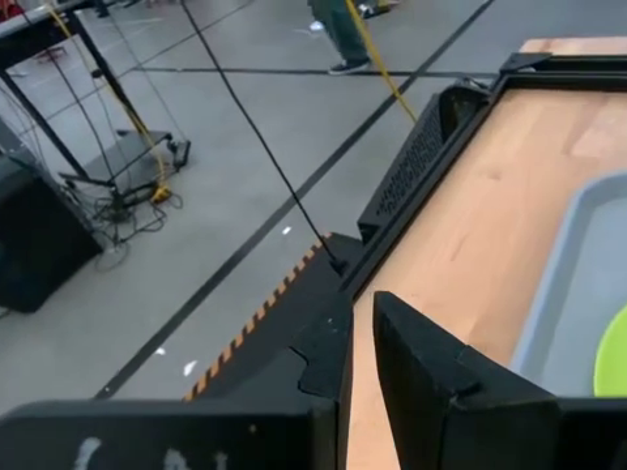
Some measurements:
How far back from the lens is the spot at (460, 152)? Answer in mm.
around 559 mm

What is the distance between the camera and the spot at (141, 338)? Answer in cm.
around 174.4 cm

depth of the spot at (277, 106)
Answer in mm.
around 3046 mm

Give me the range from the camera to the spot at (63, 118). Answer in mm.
around 3546 mm

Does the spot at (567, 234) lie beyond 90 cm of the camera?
no

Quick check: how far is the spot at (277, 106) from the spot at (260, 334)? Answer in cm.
around 201.4 cm

